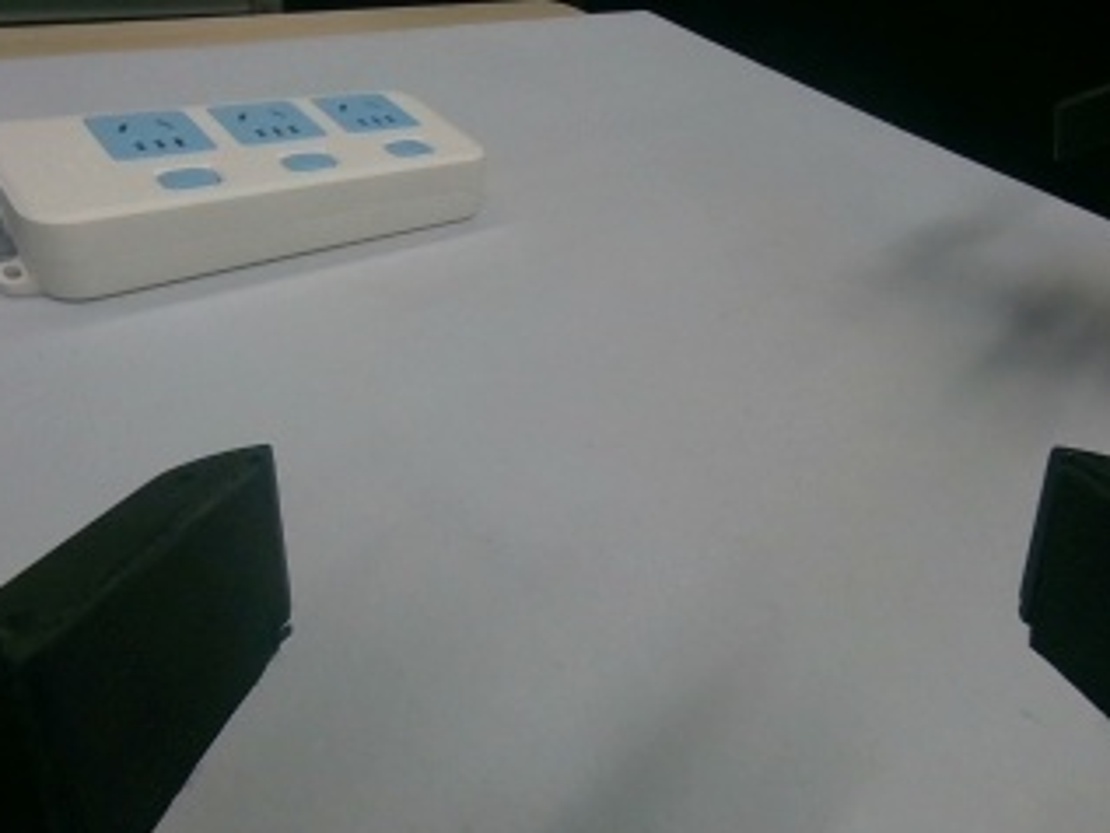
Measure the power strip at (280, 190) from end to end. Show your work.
True size ≈ 16.3 cm
Endpoints: (6, 213), (481, 174)
Size in pixels = √((481 - 6)² + (213 - 174)²) = 477 px
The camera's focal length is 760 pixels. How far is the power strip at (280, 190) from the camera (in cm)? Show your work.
Distance from the camera = focal length × true size / size in pixels = 760 × 16.3 / 477 = 26.0 cm
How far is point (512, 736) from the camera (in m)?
0.168
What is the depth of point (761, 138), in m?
0.483
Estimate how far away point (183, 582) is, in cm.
6.9
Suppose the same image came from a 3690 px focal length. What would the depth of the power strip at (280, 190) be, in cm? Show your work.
Distance from the camera = focal length × true size / size in pixels = 3690 × 16.3 / 477 = 126.1 cm
